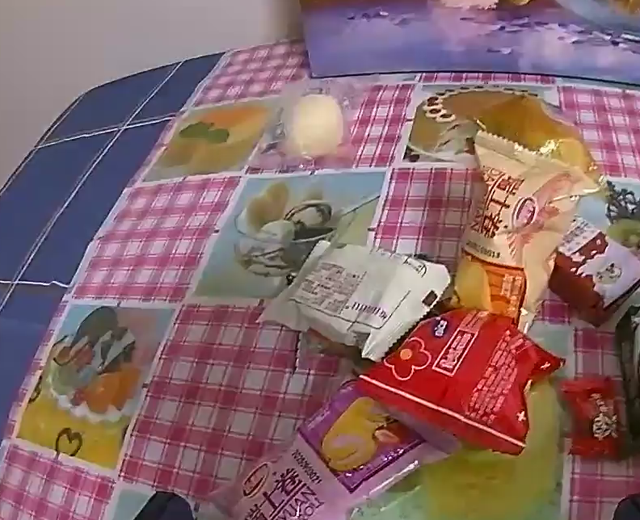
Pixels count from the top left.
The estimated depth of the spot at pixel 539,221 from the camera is 21.3 cm.
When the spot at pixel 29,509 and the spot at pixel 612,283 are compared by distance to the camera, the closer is the spot at pixel 612,283.
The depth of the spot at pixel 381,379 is 20.2 cm.
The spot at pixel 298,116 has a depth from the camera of 36.8 cm.
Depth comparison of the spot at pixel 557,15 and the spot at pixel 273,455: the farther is the spot at pixel 557,15.
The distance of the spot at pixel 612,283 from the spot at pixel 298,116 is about 25.1 cm.
